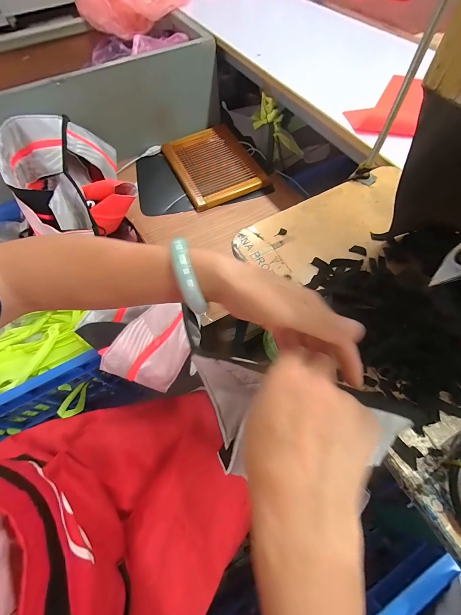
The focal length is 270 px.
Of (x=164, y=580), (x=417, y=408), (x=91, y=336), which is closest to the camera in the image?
(x=417, y=408)

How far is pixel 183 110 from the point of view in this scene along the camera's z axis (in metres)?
0.887

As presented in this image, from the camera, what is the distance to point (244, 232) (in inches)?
16.60

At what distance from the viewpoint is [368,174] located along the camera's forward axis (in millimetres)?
459

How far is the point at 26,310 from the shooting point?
265mm

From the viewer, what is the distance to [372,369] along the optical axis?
316 mm

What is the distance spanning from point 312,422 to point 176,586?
38.6cm

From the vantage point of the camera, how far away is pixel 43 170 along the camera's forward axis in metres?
0.619

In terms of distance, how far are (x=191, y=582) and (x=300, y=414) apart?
0.380 meters

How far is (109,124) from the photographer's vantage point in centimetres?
84.2

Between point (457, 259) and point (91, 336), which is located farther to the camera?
point (91, 336)

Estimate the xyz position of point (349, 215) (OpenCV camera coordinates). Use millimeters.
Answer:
(190, -146, 430)

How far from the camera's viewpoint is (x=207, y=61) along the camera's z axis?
78.5cm

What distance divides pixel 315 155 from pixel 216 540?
1070 millimetres

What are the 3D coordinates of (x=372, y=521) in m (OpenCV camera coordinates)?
(0.280, 0.422, 0.531)

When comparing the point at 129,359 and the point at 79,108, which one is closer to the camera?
the point at 129,359

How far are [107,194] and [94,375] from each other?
0.460 metres

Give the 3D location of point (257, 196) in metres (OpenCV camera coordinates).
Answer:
(0.080, -0.329, 0.795)

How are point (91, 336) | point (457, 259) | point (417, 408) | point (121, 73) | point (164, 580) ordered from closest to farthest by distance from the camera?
point (457, 259), point (417, 408), point (164, 580), point (91, 336), point (121, 73)

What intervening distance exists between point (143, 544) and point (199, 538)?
0.265 ft

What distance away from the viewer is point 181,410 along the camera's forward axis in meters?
0.513

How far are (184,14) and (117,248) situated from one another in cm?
106.8

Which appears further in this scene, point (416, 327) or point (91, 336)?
point (91, 336)
